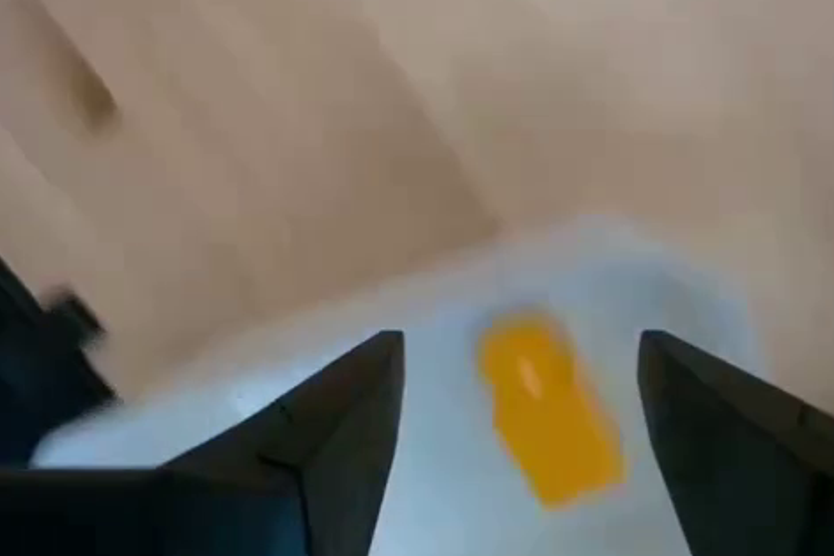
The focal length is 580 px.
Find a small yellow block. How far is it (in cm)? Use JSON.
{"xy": [556, 427], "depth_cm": 20.7}
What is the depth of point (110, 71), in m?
0.204
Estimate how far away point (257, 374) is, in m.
0.231
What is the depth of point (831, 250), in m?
0.182
